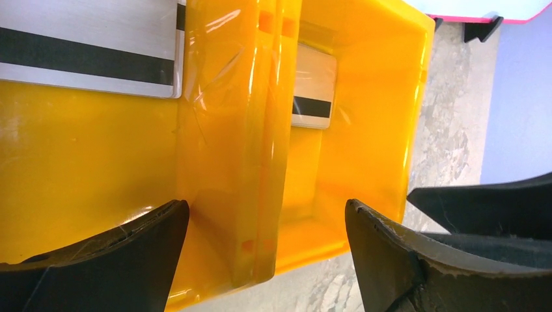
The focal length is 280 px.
what depth is point (306, 78) at
[1] 10.9 cm [2] 19.6 cm
2
In the actual world, point (377, 285) is how far from point (27, 42)?
[1] 9.2 cm [2] 16.0 cm
2
Find the distance between point (478, 183) and the camera.
[1] 20.3 cm [2] 51.1 cm [3] 32.2 cm [4] 81.0 cm
2
How far is point (377, 285) from me, looking through this camera?
[1] 2.8 cm [2] 10.1 cm [3] 19.1 cm [4] 5.3 cm
2
Measured from the camera, is point (153, 197) farther than point (47, 36)?
[1] No [2] Yes
2
Quick check: how far is point (306, 78) from point (478, 183)?
[1] 48.0 cm [2] 185.6 cm [3] 118.3 cm [4] 75.3 cm
1
how about point (107, 99), is it farther than 6 cm from the camera
[1] No [2] Yes
2
